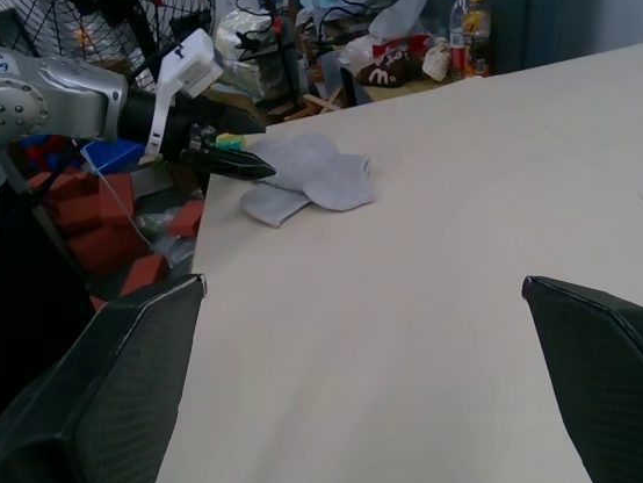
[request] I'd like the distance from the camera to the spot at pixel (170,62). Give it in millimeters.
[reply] 401 mm
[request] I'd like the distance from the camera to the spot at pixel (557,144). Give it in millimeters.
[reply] 436 mm
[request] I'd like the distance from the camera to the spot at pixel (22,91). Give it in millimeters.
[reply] 340 mm
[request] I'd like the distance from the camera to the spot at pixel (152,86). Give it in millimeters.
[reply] 444 mm
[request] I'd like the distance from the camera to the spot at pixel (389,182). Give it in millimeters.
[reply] 450 mm
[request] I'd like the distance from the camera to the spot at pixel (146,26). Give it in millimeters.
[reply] 842 mm
